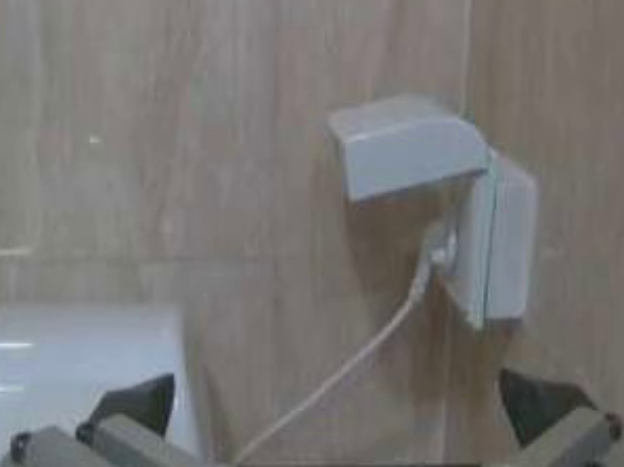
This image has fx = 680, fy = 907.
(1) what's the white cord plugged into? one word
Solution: Socket
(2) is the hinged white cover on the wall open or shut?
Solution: The cover is open, flipped up.
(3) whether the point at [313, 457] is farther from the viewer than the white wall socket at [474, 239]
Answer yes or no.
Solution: Yes
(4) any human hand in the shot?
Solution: No, no hand visible.
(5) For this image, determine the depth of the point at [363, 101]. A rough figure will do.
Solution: Approx. 64 cm
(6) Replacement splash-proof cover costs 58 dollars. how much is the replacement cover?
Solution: 58 dollars
